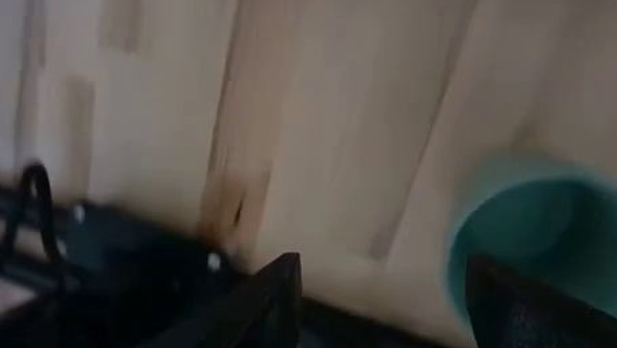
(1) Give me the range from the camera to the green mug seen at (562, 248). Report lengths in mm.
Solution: Somewhere near 259 mm.
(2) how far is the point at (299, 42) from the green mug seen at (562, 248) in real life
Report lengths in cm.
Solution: They're about 21.0 cm apart.
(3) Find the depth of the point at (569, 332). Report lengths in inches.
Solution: 2.4 in, roughly.
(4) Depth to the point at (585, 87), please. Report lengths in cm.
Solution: It's 24.0 cm away.
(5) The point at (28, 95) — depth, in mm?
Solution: It's roughly 340 mm from the lens.
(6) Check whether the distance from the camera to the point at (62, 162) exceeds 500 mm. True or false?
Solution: False.
